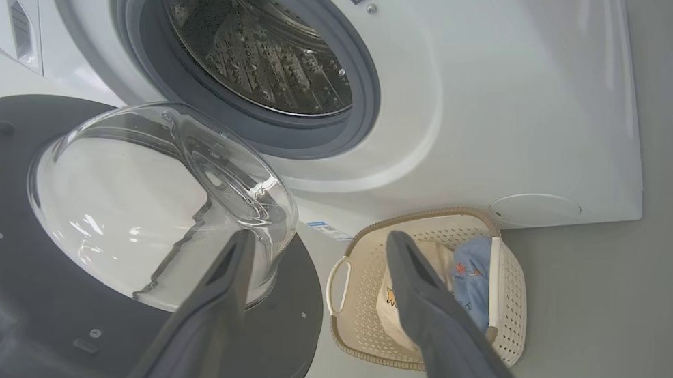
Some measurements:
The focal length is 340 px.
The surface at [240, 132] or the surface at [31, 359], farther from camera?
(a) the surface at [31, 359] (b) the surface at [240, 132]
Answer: b
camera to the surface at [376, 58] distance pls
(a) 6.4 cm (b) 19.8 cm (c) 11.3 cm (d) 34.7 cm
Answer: d
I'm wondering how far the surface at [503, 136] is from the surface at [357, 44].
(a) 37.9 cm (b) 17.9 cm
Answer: b
